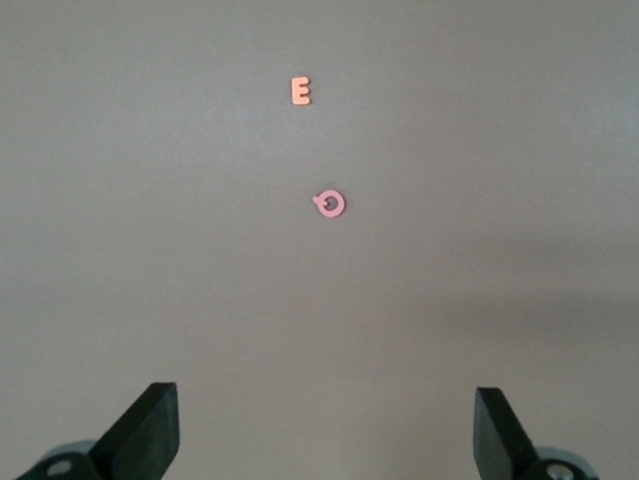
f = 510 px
Work out how far pixel column 28, row 356 is from the camera's viewpoint. -> 28.1 inches
How far is it from pixel column 28, row 356 over to pixel column 408, row 45? -> 25.3 inches
Between pixel column 50, row 463 and pixel column 304, row 111, how far is it? -> 21.2 inches
camera to pixel column 408, row 45 distance pls -> 22.9 inches
How far from the camera would you say pixel column 269, row 478 is? -> 27.0 inches
Pixel column 103, row 275 is how far from the camera? -> 26.9 inches
Need depth of pixel column 17, row 298 from the camera. -> 27.8 inches
distance from camera to pixel column 50, row 463? -> 4.6 inches
